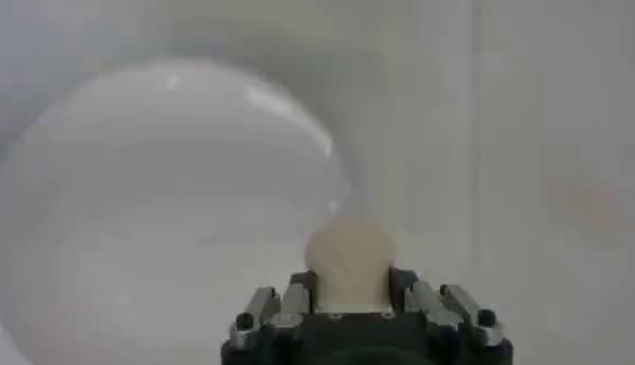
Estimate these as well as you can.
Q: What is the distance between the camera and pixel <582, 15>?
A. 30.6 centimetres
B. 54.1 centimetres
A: B
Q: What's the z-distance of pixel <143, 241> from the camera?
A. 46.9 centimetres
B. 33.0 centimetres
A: B
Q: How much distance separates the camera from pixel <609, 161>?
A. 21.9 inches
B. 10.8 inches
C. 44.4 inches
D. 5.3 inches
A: A
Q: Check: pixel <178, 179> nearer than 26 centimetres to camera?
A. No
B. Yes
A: A
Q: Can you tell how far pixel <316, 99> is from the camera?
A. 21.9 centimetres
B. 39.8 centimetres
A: B
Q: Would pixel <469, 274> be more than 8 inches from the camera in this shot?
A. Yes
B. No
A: A
